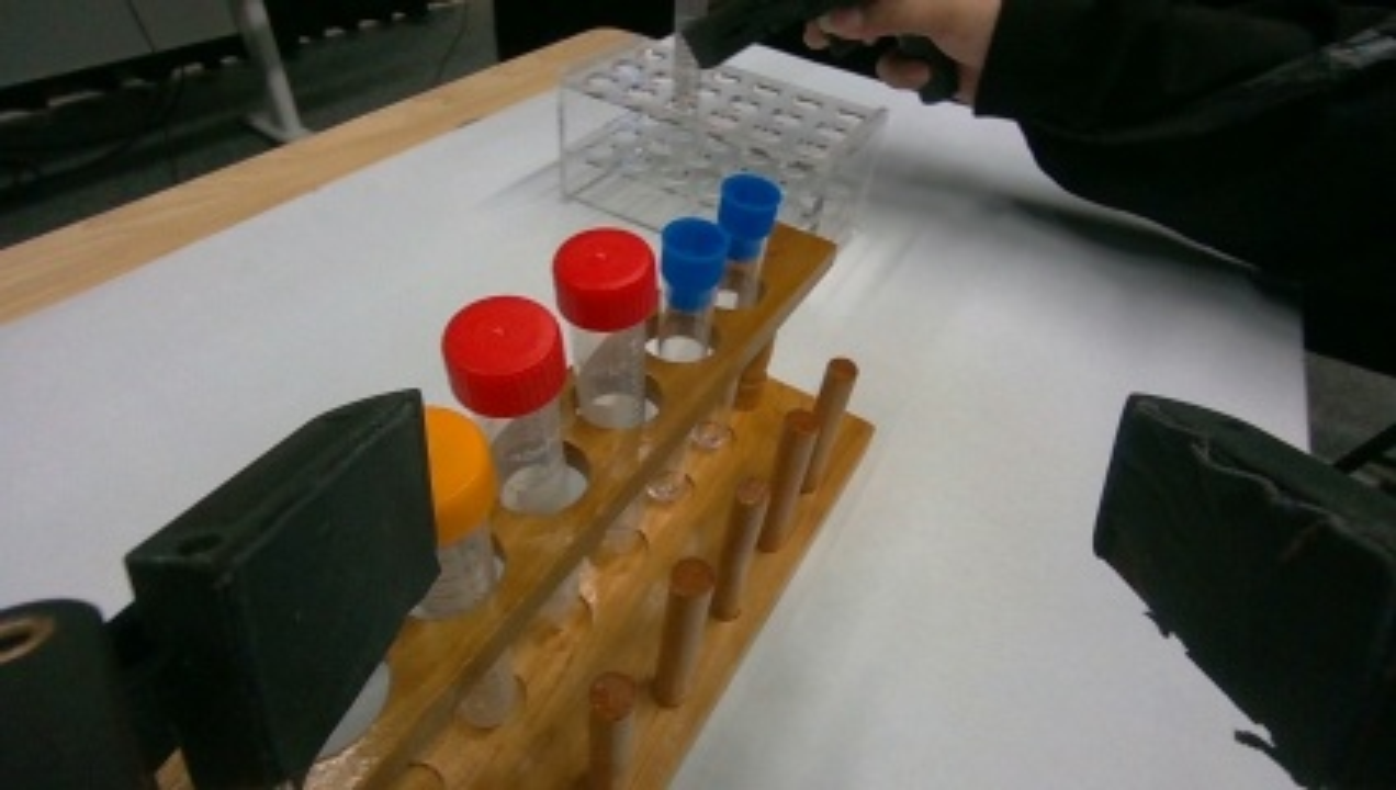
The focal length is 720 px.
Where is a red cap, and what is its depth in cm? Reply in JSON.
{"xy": [502, 337], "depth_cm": 12.4}
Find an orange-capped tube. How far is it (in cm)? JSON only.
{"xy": [459, 446], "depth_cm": 11.3}
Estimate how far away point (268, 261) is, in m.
0.351
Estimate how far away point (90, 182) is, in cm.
152.7
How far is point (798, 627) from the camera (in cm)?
23.3
